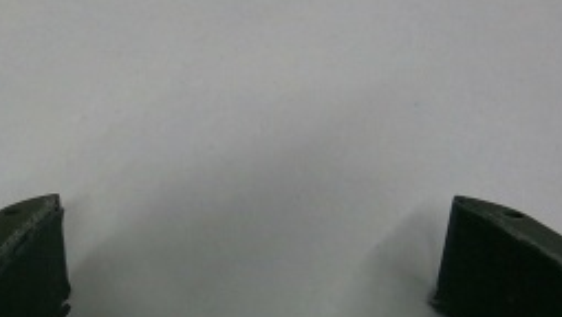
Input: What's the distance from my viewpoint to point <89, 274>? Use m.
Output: About 0.102 metres
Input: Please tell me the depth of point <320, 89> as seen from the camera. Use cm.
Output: About 13.7 centimetres
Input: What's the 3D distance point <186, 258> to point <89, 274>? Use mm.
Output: About 22 millimetres
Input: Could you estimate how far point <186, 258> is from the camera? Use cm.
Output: About 10.7 centimetres
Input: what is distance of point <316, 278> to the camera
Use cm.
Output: About 10.4 centimetres
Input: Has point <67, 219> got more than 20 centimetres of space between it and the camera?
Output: Nope
